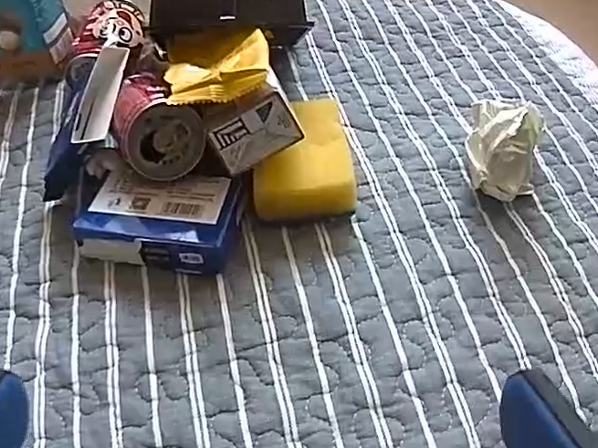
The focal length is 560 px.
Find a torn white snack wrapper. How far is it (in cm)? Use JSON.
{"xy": [505, 130], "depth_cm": 29.9}
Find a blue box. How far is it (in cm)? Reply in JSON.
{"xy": [181, 225], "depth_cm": 31.1}
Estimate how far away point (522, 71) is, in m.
0.43
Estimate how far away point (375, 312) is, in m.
0.30
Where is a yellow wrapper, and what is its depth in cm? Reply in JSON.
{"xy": [236, 57], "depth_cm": 31.5}
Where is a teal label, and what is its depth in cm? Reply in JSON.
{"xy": [13, 11], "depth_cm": 38.6}
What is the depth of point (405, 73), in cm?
43.2
